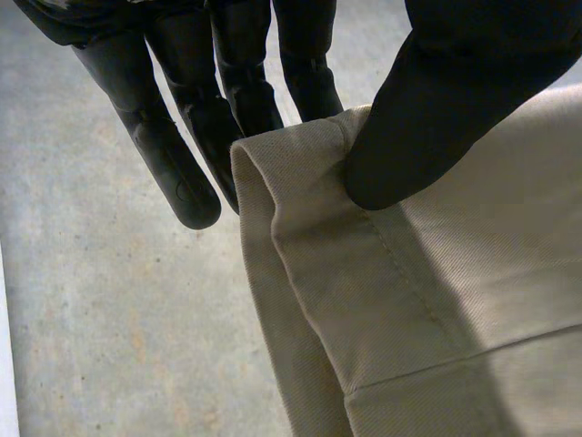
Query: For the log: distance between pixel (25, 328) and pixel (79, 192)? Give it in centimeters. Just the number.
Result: 30.1
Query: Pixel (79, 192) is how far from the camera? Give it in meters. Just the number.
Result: 0.808
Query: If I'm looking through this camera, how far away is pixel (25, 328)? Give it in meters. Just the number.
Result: 0.693
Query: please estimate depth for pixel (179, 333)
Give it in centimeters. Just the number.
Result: 71.3
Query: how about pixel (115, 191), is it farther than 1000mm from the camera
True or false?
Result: false
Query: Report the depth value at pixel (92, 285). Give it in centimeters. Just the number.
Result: 73.5
